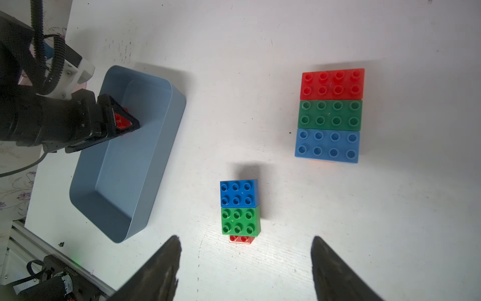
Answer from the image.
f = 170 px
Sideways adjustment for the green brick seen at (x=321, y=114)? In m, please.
0.089 metres right
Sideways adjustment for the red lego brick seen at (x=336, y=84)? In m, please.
0.105 metres right
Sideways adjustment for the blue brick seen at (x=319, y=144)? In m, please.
0.086 metres right
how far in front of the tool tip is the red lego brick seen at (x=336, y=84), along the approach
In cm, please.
13.9 centimetres
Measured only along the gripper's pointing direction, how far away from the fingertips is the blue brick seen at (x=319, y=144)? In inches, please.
4.2 inches
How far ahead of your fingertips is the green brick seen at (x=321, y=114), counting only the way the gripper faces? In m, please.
0.125 metres
